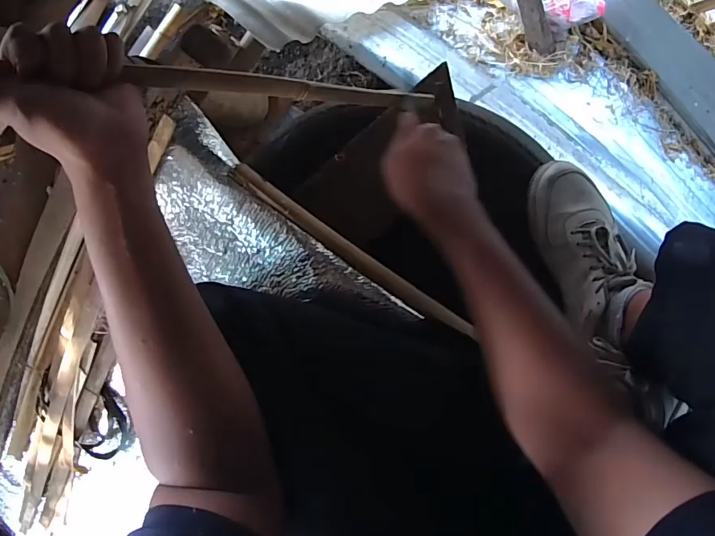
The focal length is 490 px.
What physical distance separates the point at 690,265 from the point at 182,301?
0.397m

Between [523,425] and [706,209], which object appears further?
[706,209]

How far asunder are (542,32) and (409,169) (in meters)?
0.620

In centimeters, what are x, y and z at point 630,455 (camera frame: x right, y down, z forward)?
(17.4, 13.1, 27.3)

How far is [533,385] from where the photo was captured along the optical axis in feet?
1.172

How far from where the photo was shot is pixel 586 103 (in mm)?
905

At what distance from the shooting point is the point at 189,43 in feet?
1.484

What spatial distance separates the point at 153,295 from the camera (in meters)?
0.295

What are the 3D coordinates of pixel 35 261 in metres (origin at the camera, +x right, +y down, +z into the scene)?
(-0.426, 0.008, 0.551)

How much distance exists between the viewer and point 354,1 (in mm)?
817

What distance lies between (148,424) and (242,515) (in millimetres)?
88

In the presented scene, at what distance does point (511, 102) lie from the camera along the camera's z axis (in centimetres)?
87.2

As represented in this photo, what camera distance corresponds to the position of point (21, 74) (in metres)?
0.215

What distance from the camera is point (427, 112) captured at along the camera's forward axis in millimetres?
563

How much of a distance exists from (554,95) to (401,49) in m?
0.336

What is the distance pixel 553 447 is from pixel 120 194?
0.352 meters

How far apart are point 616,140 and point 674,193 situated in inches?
7.29

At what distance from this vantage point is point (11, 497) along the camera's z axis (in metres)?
0.663

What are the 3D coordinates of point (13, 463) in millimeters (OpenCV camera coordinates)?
(-587, 358, 642)
